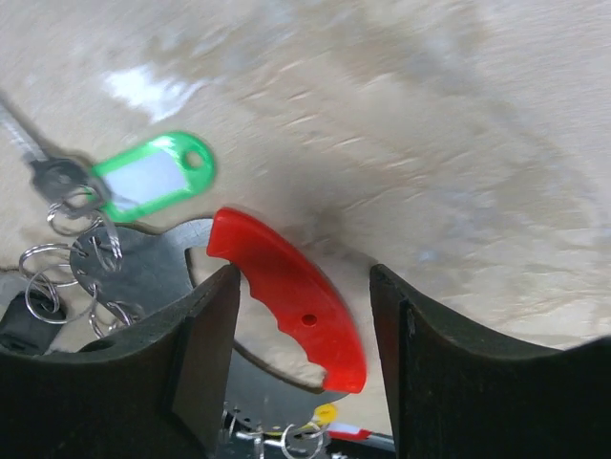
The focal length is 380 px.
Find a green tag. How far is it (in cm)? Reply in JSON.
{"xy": [168, 169], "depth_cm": 12.5}
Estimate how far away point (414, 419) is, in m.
0.09
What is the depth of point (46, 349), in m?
0.18
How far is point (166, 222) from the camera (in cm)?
13.8
